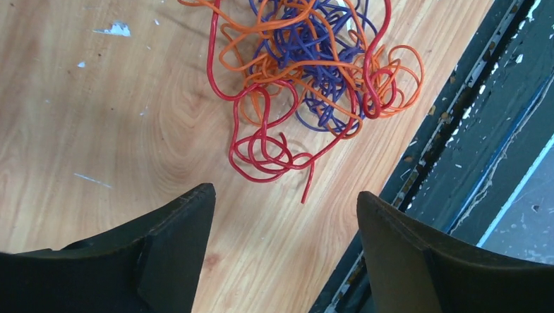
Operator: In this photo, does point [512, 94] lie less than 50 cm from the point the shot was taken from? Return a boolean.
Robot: true
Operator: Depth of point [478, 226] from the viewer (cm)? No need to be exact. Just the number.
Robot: 32
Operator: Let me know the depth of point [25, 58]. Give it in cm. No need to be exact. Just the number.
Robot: 16
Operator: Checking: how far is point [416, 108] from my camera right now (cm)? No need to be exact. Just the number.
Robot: 24
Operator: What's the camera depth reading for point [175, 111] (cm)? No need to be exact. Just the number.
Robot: 19
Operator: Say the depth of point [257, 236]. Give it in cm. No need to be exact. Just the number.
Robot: 25
